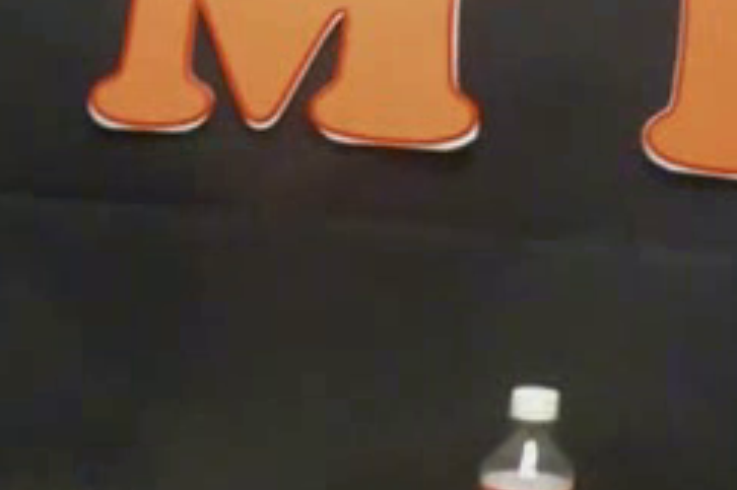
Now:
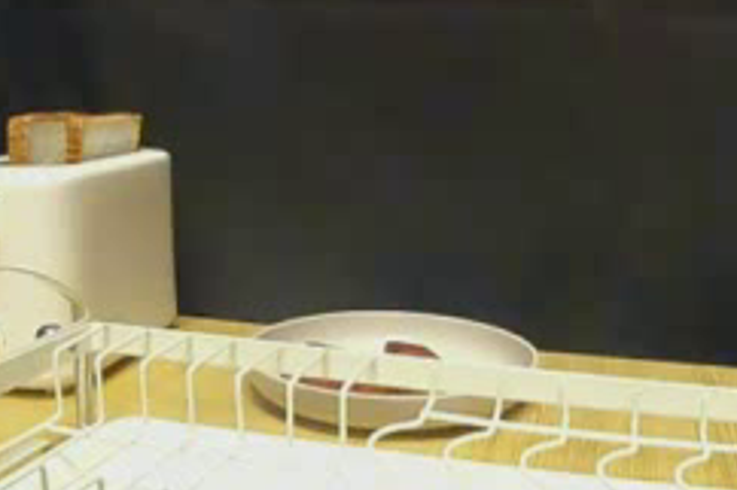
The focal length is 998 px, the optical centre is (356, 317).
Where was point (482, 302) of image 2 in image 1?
[153, 486]
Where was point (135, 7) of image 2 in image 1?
out of view
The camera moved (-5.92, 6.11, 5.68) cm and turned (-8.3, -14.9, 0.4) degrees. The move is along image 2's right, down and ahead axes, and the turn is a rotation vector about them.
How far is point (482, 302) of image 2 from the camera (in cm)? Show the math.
In image 1: (153, 486)
Lens distortion: too large to triangulate
Estimated depth ≈ 88.2 cm
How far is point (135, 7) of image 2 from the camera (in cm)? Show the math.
In image 1: out of view, so can't triangulate
Estimated depth ≈ 92.7 cm
